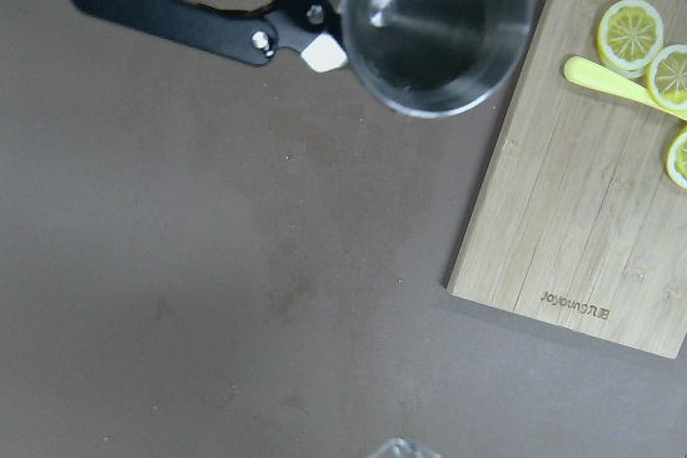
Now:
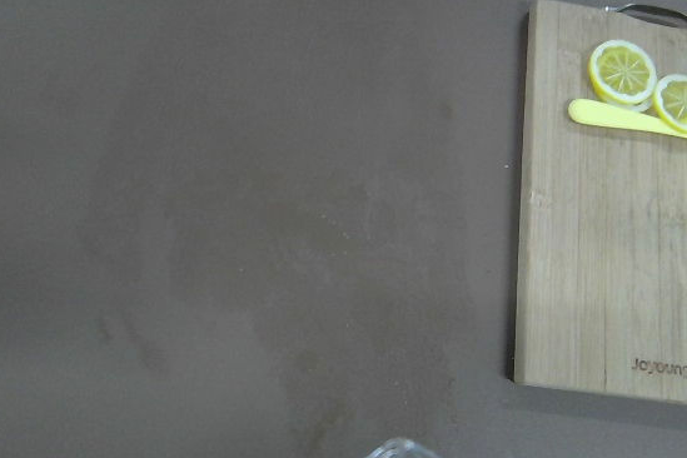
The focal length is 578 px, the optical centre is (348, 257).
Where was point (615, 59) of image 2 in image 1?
[627, 20]
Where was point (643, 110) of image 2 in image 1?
[635, 78]
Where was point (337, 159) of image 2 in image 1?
[342, 77]
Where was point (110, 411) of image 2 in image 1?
[135, 258]
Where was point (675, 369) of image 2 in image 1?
[574, 305]
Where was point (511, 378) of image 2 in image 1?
[445, 287]
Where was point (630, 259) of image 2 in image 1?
[571, 212]
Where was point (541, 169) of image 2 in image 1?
[521, 120]
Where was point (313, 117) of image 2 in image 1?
hidden
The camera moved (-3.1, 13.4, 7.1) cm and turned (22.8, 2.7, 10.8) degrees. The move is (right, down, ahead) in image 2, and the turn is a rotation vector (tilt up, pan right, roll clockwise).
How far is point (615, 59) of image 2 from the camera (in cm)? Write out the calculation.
Match in image 1: (627, 20)
Lens distortion: small
With the camera's turn undone = (627, 20) rotated by (-22.8, -2.7, -10.8) degrees = (548, 223)
Parallax in y = 223 - 59 = 164 px
Pixels from centre = 223 - 257 = -34 px
Depth = (focal length * move down - pixels from centre * move ahead) / parallax = (578 * 13.4 - (-34) * 7.1) / 164 = (7745.2 - (-241.4)) / 164 = 7986.6 / 164 = 48.7 cm
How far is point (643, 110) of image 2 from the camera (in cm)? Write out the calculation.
Match in image 1: (635, 78)
Lens distortion: small
With the camera's turn undone = (635, 78) rotated by (-22.8, -2.7, -10.8) degrees = (572, 269)
Parallax in y = 269 - 110 = 159 px
Pixels from centre = 269 - 257 = 12 px
Depth = (focal length * move down - pixels from centre * move ahead) / parallax = (578 * 13.4 - 12 * 7.1) / 159 = (7745.2 - 85.2) / 159 = 7660 / 159 = 48.2 cm
